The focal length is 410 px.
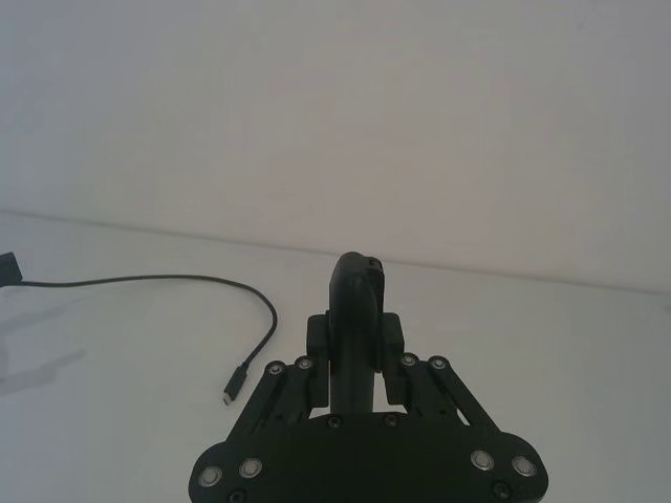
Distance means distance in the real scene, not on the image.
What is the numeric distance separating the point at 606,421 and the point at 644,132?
0.311 metres

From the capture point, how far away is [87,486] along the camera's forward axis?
28.5 cm

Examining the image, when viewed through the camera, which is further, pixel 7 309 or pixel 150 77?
pixel 150 77

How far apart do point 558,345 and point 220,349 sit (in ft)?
1.123

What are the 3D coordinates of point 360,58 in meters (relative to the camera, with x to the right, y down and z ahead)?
(0.026, -0.223, 0.472)

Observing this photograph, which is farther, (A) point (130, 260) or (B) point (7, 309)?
(A) point (130, 260)

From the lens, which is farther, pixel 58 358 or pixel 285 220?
pixel 285 220

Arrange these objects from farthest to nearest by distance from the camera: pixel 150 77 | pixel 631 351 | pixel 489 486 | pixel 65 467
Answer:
pixel 150 77 > pixel 631 351 > pixel 65 467 > pixel 489 486

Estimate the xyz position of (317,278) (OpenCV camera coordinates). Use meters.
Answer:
(-0.025, 0.033, 0.514)

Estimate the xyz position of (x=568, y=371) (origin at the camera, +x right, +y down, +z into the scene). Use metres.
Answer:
(0.221, 0.115, 0.390)

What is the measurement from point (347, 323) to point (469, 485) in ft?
0.242

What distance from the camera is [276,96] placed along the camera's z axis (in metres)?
0.515

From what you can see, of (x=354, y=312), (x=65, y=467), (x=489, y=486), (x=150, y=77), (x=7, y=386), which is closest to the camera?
(x=489, y=486)

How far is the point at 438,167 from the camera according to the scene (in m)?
0.511

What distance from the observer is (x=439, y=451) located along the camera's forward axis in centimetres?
10.3

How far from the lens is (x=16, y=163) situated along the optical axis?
660 millimetres

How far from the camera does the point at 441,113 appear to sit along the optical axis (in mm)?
481

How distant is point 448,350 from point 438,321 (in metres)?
0.045

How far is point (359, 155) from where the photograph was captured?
52.7 centimetres

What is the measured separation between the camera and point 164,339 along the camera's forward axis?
41.4 cm

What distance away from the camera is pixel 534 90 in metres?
0.450

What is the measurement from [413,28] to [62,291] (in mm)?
508

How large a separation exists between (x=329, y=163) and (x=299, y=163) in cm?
4.2
